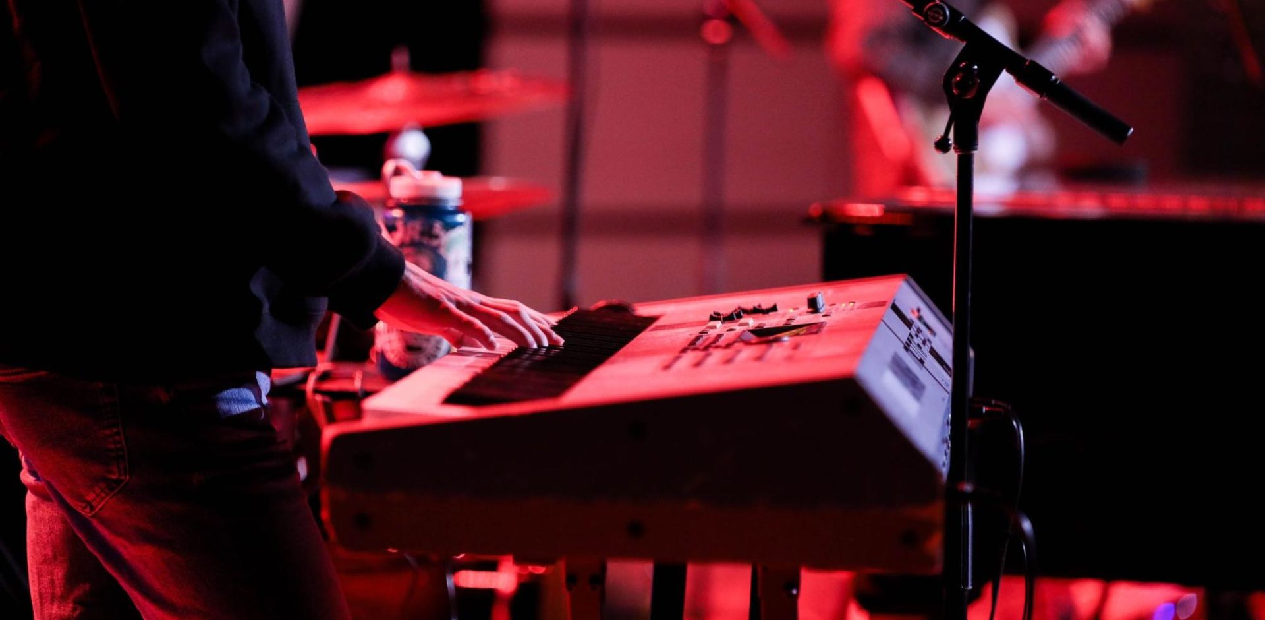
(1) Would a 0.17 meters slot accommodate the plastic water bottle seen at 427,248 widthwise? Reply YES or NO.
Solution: YES
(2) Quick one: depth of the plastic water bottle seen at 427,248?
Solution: approx. 1.64 meters
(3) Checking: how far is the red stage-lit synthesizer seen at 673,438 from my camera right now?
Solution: approx. 1.16 meters
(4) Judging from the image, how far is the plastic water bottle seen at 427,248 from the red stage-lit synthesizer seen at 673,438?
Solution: approx. 0.55 meters
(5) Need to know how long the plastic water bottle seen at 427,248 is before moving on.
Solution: approx. 0.19 meters
